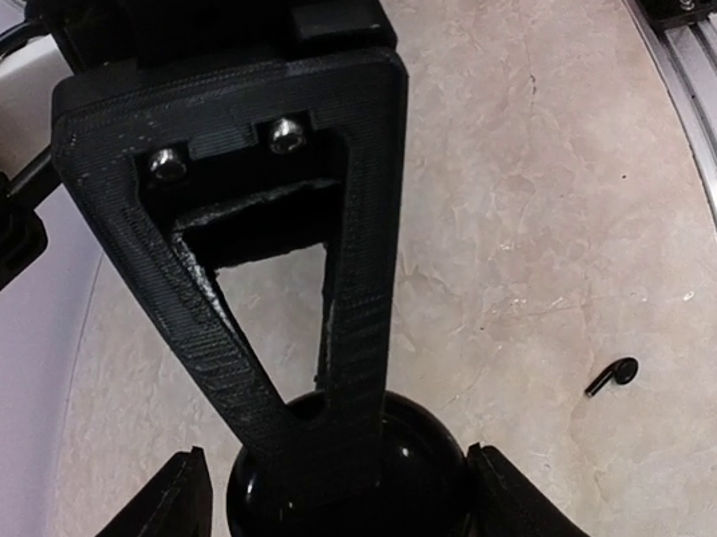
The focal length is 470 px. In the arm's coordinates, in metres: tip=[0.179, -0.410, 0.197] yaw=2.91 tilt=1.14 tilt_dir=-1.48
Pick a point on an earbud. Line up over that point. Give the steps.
Earbud: pixel (623, 371)
Where the gripper would land: (334, 473)
Error right in the picture ≈ 0.063 m
Error up in the picture ≈ 0.046 m
Picture right, in the arm's axes = (cos(yaw), sin(yaw)) = (cos(2.91), sin(2.91)) = (-0.973, 0.230)
Picture up, in the arm's axes = (-sin(yaw), cos(yaw)) = (-0.230, -0.973)
Move = error right × picture right + error up × picture up = 0.063 × (-0.973, 0.230) + 0.046 × (-0.230, -0.973) = (-0.072, -0.030) m
Goal = tip + move = (0.179, -0.410) + (-0.072, -0.030) = (0.107, -0.440) m
Distance to move = √((-0.072)² + (-0.030)²) = 0.078 m
Lined up before moving (within 0.02 m)? 0.078 ≥ 0.02, so no
